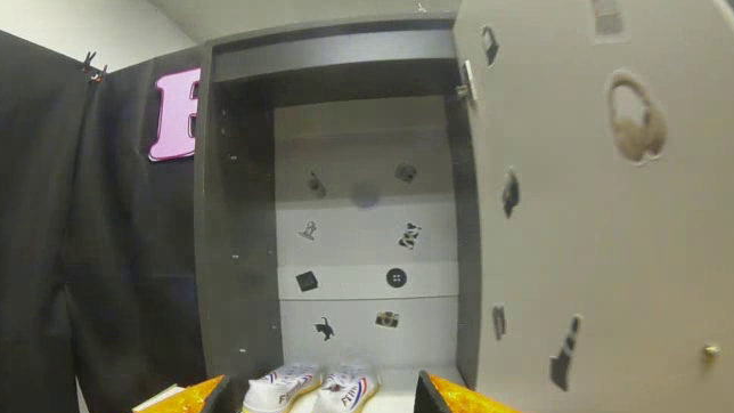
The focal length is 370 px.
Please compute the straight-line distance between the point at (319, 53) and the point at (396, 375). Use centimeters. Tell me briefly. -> Straight-line distance, the point at (319, 53) to the point at (396, 375): 61.4cm.
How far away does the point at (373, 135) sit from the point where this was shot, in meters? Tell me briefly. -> Seen from the camera, the point at (373, 135) lies at a depth of 0.725m.
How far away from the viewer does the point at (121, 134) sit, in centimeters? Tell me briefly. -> From the viewpoint of this photo, the point at (121, 134) is 78.7cm away.
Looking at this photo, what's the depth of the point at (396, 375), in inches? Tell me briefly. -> Relative to the camera, the point at (396, 375) sits at a depth of 23.7in.
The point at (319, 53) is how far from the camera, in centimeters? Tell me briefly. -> The camera is separated from the point at (319, 53) by 47.5cm.
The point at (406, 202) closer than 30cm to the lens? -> no
